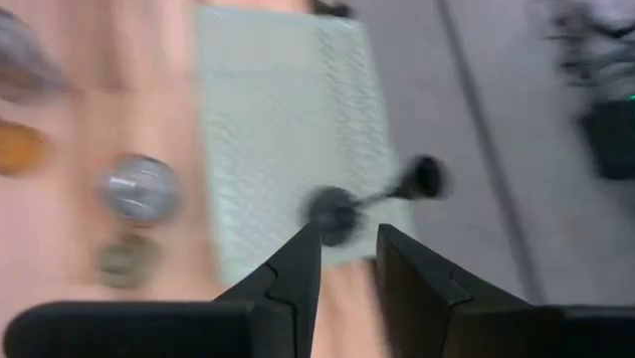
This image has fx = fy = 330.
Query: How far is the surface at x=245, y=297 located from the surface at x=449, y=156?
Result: 1.809 metres
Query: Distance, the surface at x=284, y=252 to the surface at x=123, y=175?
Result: 0.358 metres
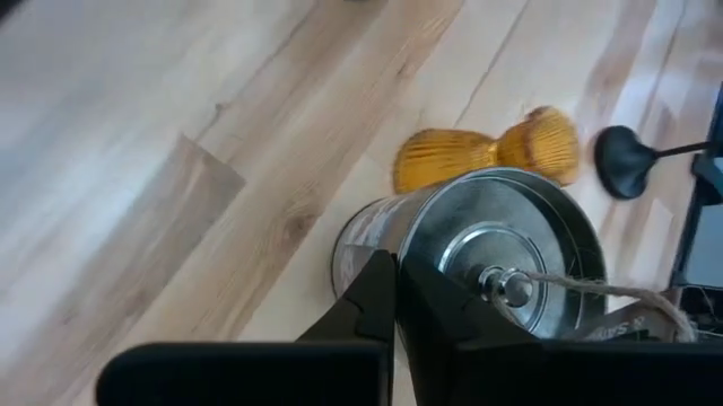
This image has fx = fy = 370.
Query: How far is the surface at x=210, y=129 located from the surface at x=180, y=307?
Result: 0.091 metres
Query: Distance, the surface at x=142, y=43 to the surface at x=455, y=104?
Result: 0.196 metres
